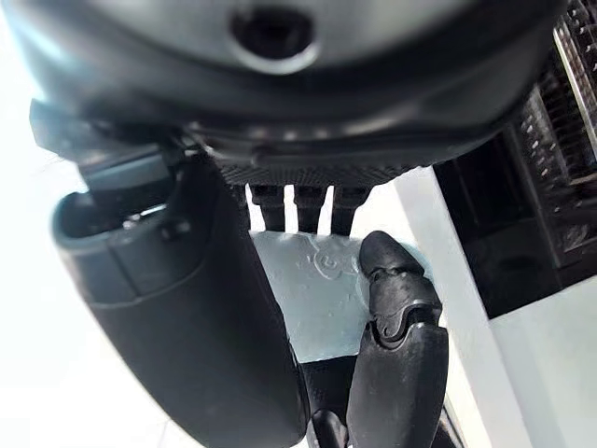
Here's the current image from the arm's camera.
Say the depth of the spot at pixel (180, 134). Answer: About 5.1 cm from the camera.
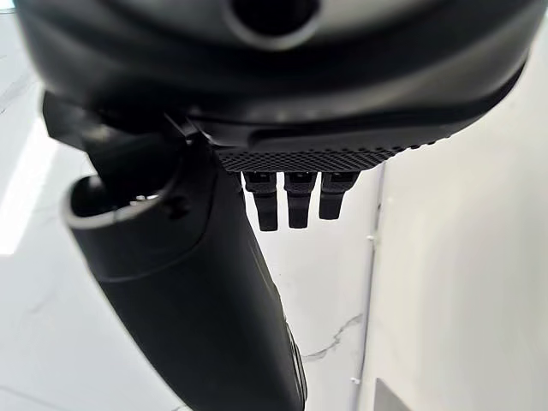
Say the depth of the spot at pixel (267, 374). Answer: About 7.8 cm from the camera.
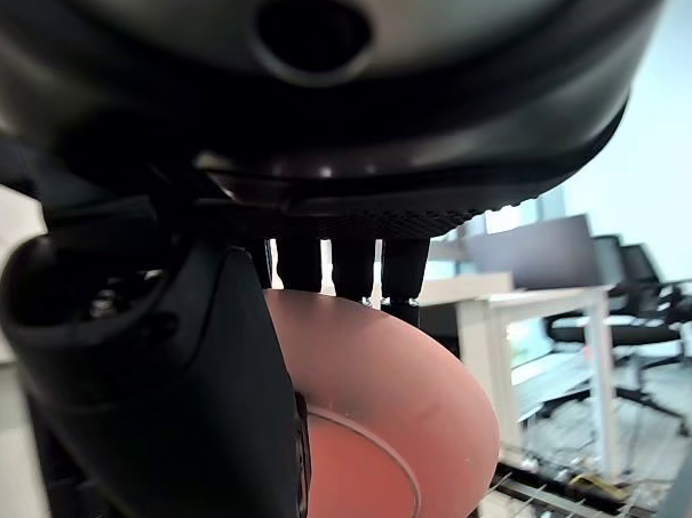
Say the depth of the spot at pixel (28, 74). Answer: About 3.9 cm from the camera.
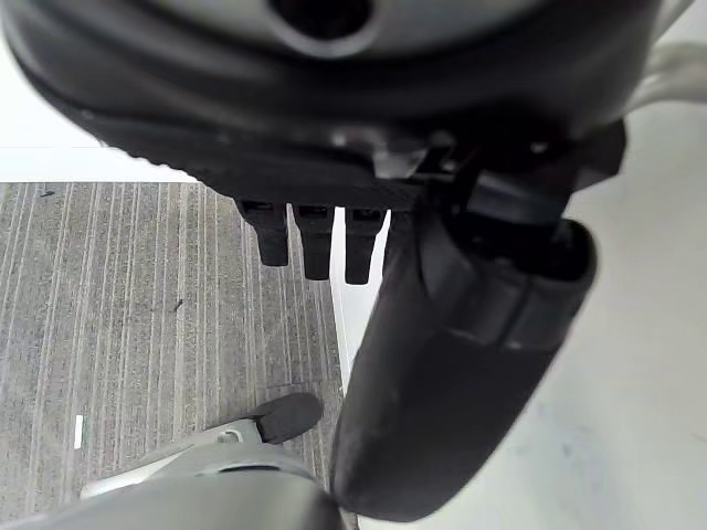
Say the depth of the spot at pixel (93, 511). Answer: About 10.1 cm from the camera.
